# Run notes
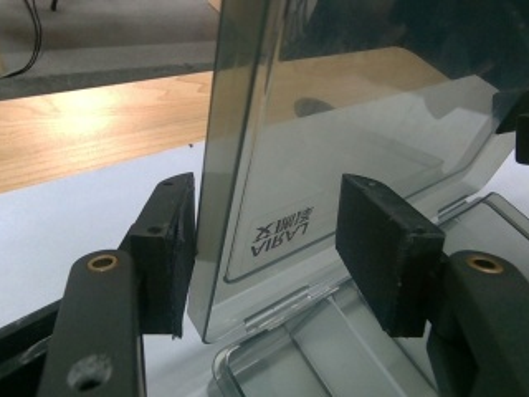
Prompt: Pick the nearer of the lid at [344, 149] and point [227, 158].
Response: point [227, 158]

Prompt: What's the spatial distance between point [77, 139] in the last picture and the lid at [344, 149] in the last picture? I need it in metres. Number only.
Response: 0.200

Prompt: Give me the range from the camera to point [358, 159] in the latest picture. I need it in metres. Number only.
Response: 0.111

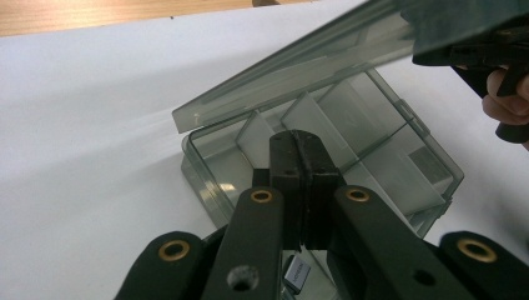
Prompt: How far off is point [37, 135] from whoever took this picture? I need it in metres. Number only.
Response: 0.153

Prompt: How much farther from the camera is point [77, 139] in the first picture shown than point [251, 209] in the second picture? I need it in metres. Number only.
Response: 0.164

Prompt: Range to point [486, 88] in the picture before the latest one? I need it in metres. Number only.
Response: 0.164

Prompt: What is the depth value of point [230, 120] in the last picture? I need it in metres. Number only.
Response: 0.167

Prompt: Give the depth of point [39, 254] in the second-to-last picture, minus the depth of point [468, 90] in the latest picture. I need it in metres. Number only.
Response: -0.253

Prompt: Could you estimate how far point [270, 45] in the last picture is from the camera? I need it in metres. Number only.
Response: 0.273

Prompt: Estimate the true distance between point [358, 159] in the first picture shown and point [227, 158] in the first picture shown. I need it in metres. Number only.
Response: 0.049

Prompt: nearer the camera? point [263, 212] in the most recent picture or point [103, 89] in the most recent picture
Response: point [263, 212] in the most recent picture

